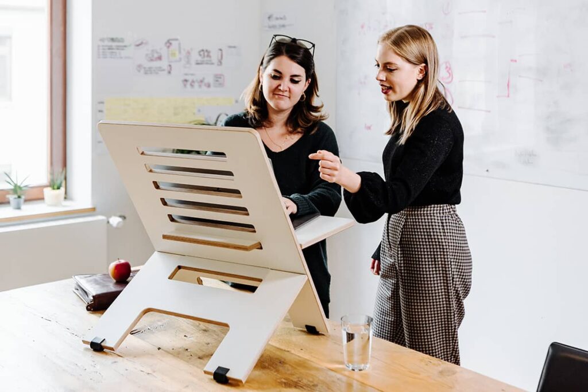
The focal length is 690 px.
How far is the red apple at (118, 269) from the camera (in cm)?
195.3
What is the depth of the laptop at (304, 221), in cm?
176.0
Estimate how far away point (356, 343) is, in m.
1.528
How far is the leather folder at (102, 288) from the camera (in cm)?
190.2
